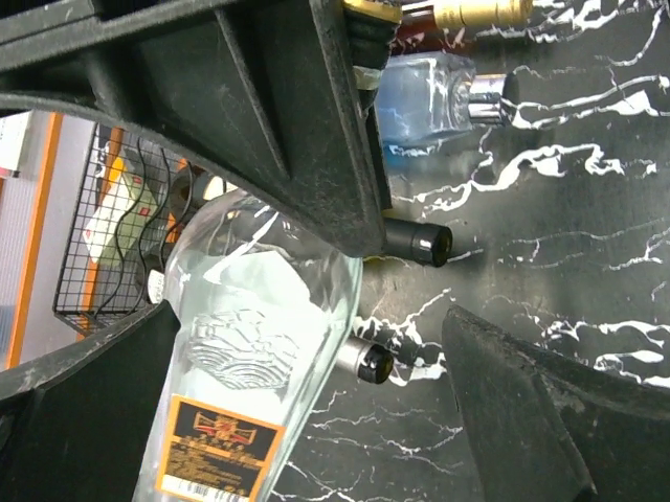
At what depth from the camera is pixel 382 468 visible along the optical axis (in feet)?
1.224

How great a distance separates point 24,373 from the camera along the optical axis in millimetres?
82

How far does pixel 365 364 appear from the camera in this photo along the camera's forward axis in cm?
32.4

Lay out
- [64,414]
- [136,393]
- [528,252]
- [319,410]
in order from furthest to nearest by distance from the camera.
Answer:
[319,410], [528,252], [136,393], [64,414]

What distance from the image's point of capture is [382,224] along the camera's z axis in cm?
13.3

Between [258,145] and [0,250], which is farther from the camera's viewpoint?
[0,250]

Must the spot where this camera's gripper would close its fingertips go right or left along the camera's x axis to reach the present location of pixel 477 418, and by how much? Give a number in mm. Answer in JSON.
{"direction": "right", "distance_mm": 47}

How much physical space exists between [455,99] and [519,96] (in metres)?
0.079

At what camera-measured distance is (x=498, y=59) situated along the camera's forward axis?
0.361m

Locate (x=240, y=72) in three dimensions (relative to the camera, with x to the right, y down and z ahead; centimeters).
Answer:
(-2.3, -4.2, 10.6)

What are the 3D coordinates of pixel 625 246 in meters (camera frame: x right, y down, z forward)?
(0.189, -0.003, 0.301)

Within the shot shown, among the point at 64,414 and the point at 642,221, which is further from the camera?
the point at 642,221

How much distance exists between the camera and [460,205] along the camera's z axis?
36.4 cm

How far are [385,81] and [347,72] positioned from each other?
0.757 feet

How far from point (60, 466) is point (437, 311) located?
1.028 feet

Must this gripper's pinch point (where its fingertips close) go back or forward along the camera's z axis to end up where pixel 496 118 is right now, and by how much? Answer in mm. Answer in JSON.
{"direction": "forward", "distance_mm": 144}

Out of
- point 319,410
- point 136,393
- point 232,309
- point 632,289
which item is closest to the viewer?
point 136,393

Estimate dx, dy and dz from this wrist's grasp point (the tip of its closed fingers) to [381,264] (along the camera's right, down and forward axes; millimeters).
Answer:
(50, -8, 247)

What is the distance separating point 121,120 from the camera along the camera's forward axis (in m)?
0.115

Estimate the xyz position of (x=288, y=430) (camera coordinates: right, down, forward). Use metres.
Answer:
(-0.016, 0.060, 0.150)

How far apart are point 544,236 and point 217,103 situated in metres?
0.277

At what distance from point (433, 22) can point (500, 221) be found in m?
0.161

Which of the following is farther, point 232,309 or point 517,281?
point 517,281

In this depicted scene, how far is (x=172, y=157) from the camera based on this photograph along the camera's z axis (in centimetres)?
56.8

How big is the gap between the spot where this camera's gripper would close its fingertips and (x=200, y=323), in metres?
0.034

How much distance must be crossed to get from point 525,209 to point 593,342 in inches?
4.00

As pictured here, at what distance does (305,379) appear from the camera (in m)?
0.144
